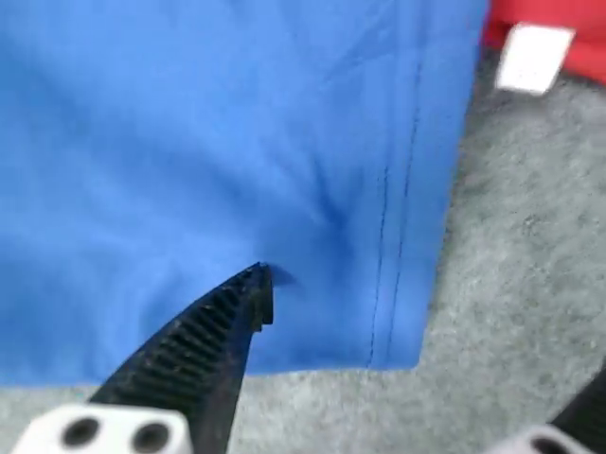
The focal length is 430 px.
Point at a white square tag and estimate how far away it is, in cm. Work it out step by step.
Pixel: (536, 56)
Edges: (501, 53), (562, 64)
Size in pixels = √((562 - 501)² + (64 - 53)²) = 62 px
Physical size ≈ 1.6 cm
Distance = focal length × physical size / size in pixels = 430 × 1.6 / 62 = 11.1 cm
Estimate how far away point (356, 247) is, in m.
0.14
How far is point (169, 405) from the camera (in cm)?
8.0
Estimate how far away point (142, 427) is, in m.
0.07
